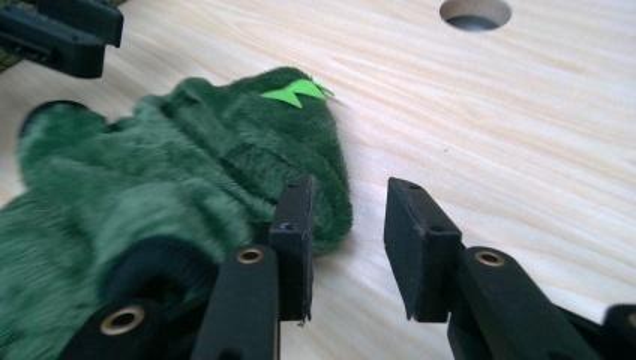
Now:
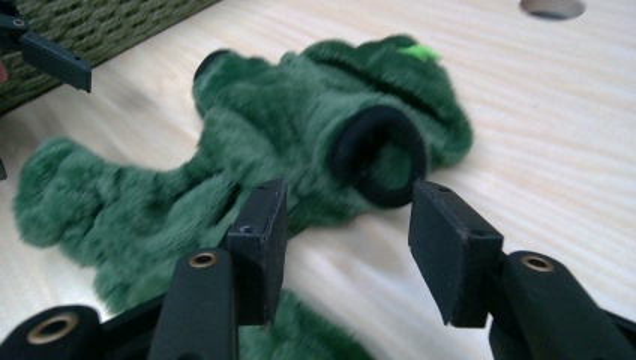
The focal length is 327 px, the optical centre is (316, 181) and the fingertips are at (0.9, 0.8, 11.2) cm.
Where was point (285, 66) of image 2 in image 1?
[123, 125]
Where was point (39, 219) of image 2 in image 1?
out of view
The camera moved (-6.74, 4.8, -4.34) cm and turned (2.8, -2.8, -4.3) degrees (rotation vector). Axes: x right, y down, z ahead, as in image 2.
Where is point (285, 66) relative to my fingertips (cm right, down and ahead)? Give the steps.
In image 1: (123, 125)
Lens distortion: small
With the camera's turn undone = (123, 125) rotated by (-2.8, 2.8, 4.3) degrees = (149, 129)
Disparity in x = 149 - 285 = -136 px
Pixels from centre = 149 - 316 = -167 px
Depth = (focal length * move right - pixels from centre * move ahead) / disparity = (327 * (-6.74) - (-167) * (-4.34)) / (-136) = (-2203.98 - 724.78) / (-136) = -2928.76 / (-136) = 21.5 cm
Right of the camera = (x - centre x) * depth / focal length = (285 - 316) * 21.5 / 327 = -2.0 cm
Down from the camera = (y - centre y) * depth / focal length = (66 - 181) * 21.5 / 327 = -7.6 cm
Offset = (right, down, depth) - fingertips = (-2.0, -7.6, 21.5) - (0.9, 0.8, 11.2) = (-2.9, -8.4, 10.3) cm
Between the fingers? no
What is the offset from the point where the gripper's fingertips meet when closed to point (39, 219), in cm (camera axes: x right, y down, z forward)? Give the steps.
In image 1: out of view, so can't triangulate
Estimated depth: about 16.7 cm
Right of the camera: about -14.3 cm
Down from the camera: about 2.0 cm
Offset = (right, down, depth) - fingertips = (-14.3, 2.0, 16.7) - (0.9, 0.8, 11.2) = (-15.2, 1.2, 5.5) cm
Between the fingers? no
